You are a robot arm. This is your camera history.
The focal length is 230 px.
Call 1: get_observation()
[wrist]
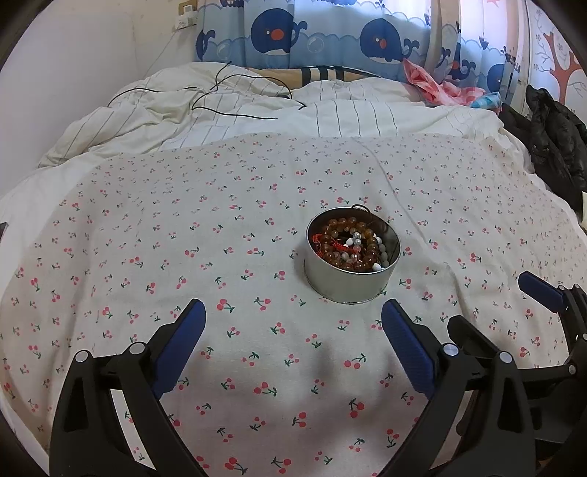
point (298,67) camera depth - 30.0 inches
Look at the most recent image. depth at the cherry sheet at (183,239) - 10.2 inches
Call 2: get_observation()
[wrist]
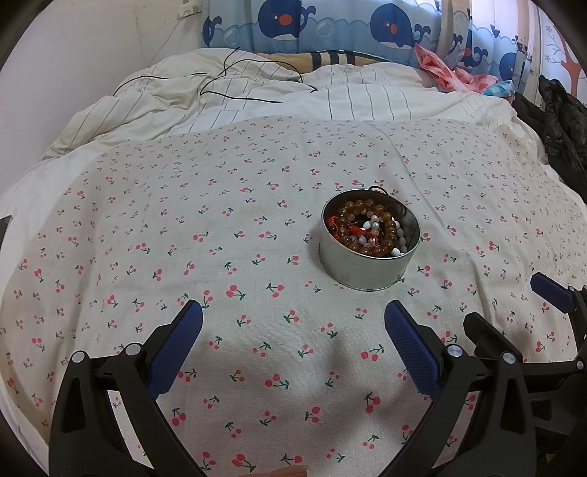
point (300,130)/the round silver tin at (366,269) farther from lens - Point (300,130)
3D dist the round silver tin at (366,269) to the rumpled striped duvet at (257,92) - 24.2 inches
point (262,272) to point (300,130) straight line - 12.3 inches
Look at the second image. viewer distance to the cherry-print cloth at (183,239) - 9.5 inches
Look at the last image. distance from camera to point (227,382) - 5.9 inches
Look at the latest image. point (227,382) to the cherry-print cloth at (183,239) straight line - 6.4 inches
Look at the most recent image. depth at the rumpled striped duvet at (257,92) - 22.0 inches
